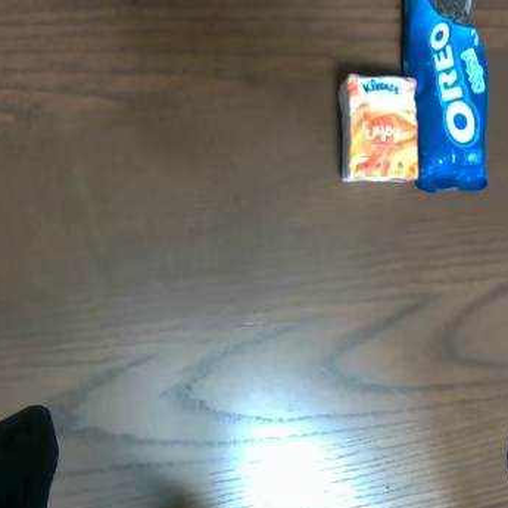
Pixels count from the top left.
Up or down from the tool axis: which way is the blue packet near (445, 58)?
To aim directly at the blue packet near (445, 58), the end effector must shift, in its own frame, up.
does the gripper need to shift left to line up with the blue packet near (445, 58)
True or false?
false
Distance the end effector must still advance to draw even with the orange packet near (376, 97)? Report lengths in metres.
0.284m in the pointing direction.
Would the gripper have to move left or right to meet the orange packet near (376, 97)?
The answer is right.
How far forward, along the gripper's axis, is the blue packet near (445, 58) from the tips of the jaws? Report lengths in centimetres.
Around 29.9cm to go.
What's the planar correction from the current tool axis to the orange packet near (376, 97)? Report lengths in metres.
It's 0.068m right and 0.031m up in the gripper's frame.
